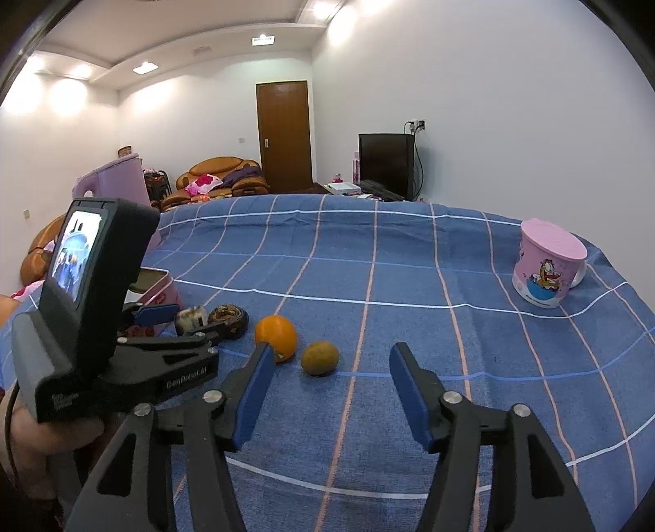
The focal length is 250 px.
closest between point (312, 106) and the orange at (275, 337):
The orange at (275, 337)
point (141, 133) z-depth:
2803 millimetres
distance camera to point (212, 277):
320 millimetres
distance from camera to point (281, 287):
292 millimetres
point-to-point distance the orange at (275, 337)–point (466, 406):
150 millimetres
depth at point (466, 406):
65 millimetres
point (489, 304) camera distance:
243 millimetres
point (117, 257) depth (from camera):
83 millimetres
